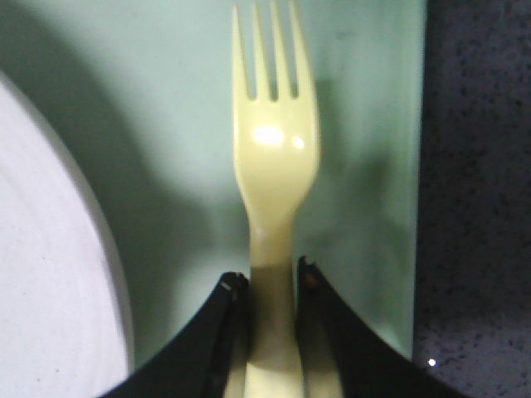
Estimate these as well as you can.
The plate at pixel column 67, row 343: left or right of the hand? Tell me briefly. left
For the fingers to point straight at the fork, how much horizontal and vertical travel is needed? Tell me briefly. That's 0.1 centimetres right and 4.4 centimetres up.
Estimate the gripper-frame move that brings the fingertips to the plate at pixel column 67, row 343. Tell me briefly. You'd move 7.7 centimetres left, 3.8 centimetres down and 2.7 centimetres forward.
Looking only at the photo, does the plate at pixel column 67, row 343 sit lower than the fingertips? Yes.
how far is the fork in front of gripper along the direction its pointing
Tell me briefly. About 1.2 centimetres along the axis.
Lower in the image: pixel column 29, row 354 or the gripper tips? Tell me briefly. In the image, pixel column 29, row 354 appears lower than the gripper tips.
